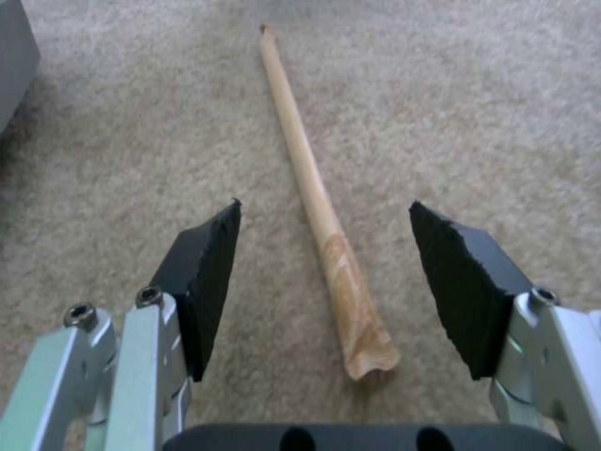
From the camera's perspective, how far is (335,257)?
0.450ft

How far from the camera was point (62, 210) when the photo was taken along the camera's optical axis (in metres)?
0.178

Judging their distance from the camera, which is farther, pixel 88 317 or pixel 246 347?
pixel 246 347

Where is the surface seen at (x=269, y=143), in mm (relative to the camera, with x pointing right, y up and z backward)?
(-21, 42, -205)

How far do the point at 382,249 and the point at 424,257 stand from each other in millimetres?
25

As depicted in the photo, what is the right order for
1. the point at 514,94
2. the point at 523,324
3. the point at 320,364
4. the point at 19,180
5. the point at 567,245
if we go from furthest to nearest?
the point at 514,94, the point at 19,180, the point at 567,245, the point at 320,364, the point at 523,324

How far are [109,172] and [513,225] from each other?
0.242 meters

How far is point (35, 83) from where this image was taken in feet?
0.878

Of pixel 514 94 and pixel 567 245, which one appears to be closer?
pixel 567 245

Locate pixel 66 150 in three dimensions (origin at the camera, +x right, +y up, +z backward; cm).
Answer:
(-16.6, 3.9, -21.0)

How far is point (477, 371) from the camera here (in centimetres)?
9.3

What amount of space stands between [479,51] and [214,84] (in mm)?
235

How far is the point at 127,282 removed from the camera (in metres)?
0.148

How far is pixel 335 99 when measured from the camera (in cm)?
23.1

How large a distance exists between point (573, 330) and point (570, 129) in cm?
18.7

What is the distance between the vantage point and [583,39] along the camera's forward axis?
0.888 ft

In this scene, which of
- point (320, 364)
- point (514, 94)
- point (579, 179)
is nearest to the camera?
point (320, 364)

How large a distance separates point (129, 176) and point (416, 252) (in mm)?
176

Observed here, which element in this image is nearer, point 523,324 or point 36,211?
point 523,324

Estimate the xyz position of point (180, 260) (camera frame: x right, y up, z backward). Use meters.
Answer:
(-0.040, -0.009, -0.100)

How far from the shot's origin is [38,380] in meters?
0.067

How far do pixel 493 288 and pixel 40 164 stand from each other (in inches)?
10.41

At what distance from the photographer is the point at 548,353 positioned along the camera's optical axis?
0.232ft
